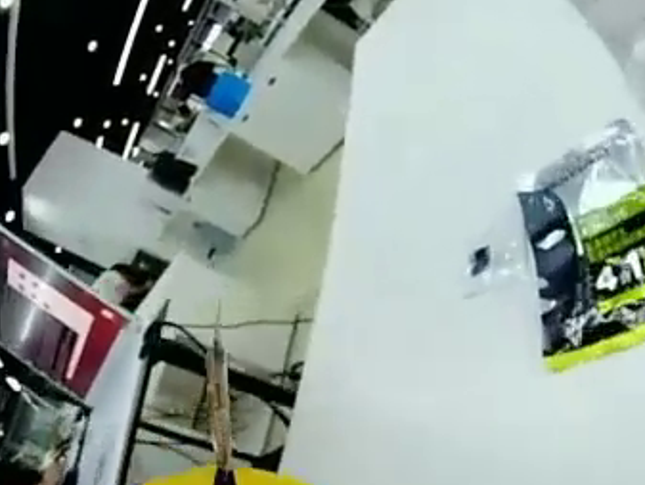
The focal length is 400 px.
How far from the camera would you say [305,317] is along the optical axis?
2.245 meters

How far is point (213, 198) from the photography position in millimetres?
3710

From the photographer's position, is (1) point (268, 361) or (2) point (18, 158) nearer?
(1) point (268, 361)

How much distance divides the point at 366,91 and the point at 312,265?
5.912 ft

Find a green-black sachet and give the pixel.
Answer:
(609, 271)

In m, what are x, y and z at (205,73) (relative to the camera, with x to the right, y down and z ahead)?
(-1.259, -2.013, 4.334)

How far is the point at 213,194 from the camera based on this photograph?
3711 mm

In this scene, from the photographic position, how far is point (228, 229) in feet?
13.020

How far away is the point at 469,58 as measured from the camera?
474 mm

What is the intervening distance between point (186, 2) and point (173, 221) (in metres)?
3.360

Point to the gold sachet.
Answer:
[222, 386]

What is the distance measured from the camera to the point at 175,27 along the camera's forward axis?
492.8cm

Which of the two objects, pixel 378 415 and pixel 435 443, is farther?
pixel 378 415

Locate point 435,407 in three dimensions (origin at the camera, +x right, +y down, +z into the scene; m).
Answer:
(0.093, 0.122, 0.287)

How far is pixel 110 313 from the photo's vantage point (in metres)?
0.442

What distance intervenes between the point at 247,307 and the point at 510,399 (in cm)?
197.4

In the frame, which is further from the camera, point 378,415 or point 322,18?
point 322,18

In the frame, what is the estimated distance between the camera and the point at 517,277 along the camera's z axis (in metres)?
0.284

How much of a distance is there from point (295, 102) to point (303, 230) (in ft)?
2.995
